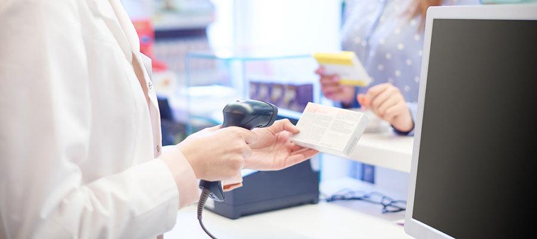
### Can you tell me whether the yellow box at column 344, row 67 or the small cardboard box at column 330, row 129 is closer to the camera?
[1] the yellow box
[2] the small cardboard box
[2] the small cardboard box

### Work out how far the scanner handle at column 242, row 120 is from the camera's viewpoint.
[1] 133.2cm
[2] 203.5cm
[1] 133.2cm

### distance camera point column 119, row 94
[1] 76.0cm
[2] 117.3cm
[2] 117.3cm

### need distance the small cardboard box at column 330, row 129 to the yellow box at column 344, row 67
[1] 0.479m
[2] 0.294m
[1] 0.479m

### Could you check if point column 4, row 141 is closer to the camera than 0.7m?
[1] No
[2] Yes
[1] No

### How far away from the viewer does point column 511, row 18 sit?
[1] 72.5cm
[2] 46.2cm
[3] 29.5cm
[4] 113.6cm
[4] 113.6cm

